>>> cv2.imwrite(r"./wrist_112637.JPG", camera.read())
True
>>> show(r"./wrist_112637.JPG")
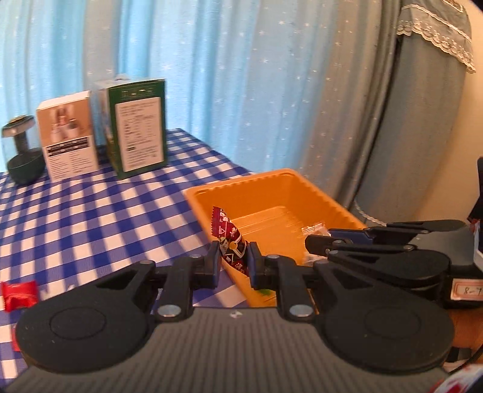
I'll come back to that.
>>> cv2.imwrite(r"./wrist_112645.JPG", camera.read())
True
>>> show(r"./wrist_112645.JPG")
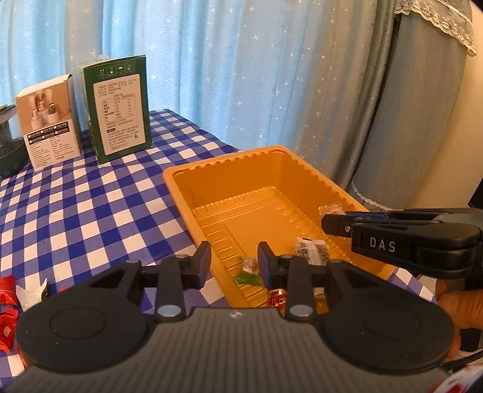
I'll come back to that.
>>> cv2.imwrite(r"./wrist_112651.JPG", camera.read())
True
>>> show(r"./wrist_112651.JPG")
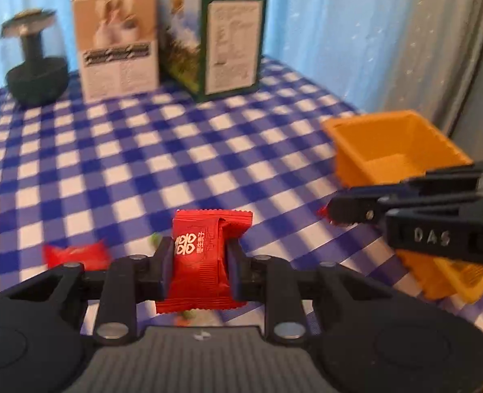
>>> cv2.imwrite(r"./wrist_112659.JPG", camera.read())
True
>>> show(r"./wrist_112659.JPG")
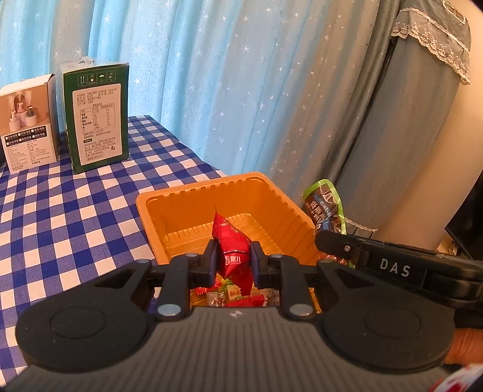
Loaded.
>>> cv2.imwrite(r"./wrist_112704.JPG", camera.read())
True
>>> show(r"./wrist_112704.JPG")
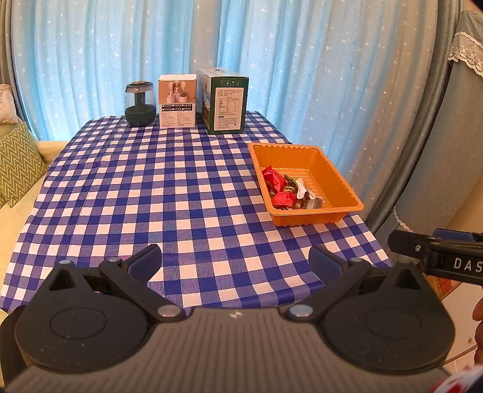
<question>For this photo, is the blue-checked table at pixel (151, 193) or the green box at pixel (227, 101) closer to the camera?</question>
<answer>The blue-checked table.</answer>
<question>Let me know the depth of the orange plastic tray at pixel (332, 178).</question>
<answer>53.7 cm.</answer>
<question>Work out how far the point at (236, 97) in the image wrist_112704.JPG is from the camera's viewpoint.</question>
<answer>70.4 cm.</answer>
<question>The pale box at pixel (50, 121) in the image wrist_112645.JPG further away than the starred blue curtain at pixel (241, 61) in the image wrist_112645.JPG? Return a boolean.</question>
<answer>False</answer>
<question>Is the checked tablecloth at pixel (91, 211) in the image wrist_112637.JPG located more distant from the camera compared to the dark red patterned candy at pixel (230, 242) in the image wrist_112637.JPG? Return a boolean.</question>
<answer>True</answer>
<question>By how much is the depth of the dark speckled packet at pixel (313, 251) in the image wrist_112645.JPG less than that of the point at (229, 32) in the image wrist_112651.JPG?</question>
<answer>15.3 cm.</answer>
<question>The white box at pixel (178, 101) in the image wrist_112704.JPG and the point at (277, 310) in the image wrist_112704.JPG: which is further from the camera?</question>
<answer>The white box at pixel (178, 101) in the image wrist_112704.JPG.</answer>
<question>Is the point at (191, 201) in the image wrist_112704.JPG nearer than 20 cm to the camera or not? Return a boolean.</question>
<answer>False</answer>
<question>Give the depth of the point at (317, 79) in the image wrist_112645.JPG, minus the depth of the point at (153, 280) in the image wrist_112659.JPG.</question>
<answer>84.6 cm.</answer>
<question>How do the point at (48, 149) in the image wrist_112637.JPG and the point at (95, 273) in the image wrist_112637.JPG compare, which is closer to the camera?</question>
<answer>The point at (95, 273) in the image wrist_112637.JPG.</answer>
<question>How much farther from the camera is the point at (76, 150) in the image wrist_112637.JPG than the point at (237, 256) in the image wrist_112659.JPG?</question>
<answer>29.7 cm.</answer>
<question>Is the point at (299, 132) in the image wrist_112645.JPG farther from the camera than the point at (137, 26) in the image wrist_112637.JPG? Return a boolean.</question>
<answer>True</answer>
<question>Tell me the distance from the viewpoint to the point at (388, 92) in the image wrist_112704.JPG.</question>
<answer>96.1 cm.</answer>
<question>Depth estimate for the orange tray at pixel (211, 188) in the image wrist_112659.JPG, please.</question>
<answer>33.8 cm.</answer>
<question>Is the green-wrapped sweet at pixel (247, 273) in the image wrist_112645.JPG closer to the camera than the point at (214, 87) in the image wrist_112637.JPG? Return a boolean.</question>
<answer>True</answer>
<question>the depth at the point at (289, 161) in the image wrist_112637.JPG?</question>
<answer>113.9 cm.</answer>
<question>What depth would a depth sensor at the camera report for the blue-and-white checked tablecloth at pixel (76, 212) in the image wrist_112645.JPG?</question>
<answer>30.0 cm.</answer>
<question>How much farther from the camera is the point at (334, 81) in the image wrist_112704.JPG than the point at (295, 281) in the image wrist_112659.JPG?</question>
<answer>84.4 cm.</answer>
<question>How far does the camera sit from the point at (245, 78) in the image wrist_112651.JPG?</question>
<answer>49.6 cm.</answer>
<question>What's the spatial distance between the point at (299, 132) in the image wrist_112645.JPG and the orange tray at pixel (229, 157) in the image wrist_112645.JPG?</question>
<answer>87.7 cm.</answer>
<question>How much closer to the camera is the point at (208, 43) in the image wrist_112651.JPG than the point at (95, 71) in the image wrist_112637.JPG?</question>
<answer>9.8 cm.</answer>
